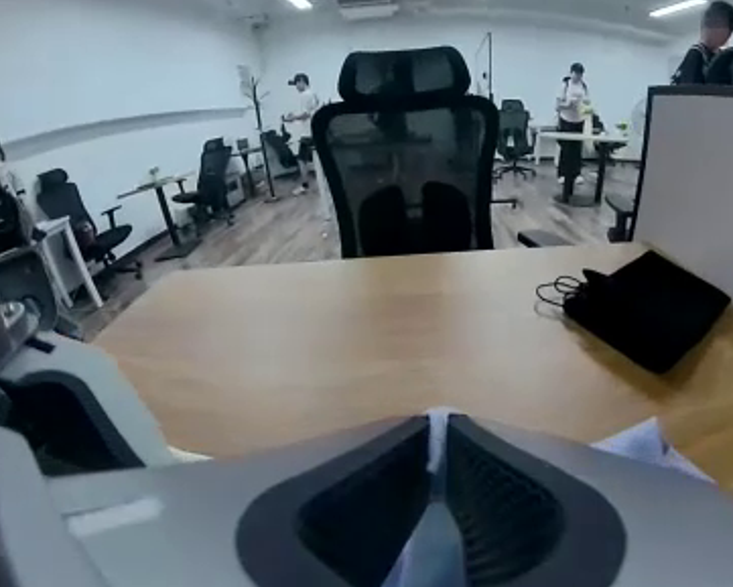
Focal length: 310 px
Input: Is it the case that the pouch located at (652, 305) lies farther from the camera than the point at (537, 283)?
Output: no
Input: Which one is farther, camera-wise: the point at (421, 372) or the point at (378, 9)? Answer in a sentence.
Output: The point at (378, 9) is more distant.
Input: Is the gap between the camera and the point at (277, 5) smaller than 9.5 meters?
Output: yes
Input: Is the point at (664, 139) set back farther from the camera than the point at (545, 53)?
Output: no
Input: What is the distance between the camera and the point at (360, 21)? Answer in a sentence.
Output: It's 4.17 meters away.
